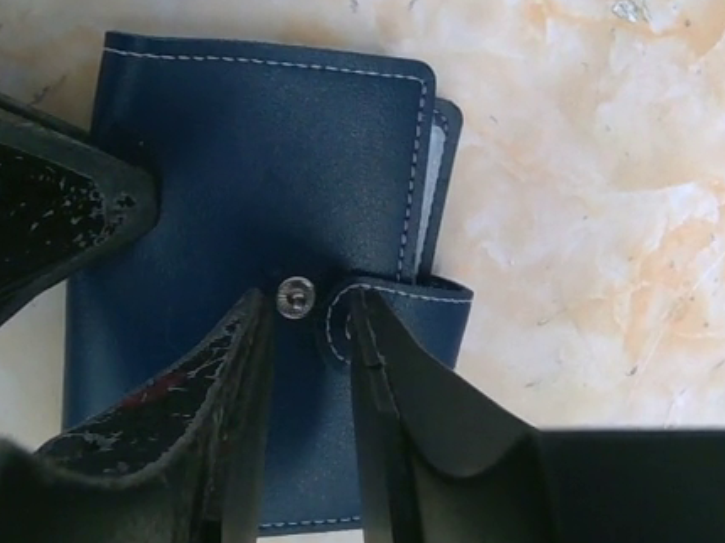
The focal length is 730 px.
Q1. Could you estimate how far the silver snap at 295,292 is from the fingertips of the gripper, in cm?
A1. 0.6 centimetres.

